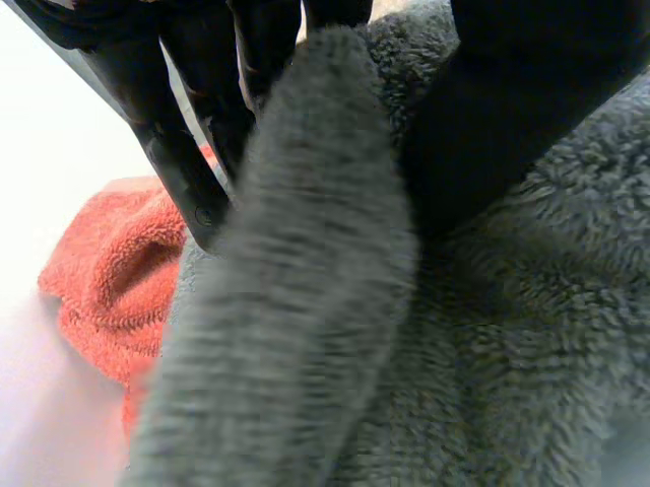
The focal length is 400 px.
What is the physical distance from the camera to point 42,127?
0.382m

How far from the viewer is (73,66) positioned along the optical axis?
1.514 feet

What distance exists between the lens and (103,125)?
44.6 centimetres

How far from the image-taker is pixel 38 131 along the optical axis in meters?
0.377

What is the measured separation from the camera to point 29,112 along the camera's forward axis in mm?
380

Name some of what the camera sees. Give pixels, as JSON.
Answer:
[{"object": "grey fleece cloth", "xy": [489, 356]}, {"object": "orange cloth", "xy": [112, 274]}]

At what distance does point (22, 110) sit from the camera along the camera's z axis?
37.4 cm
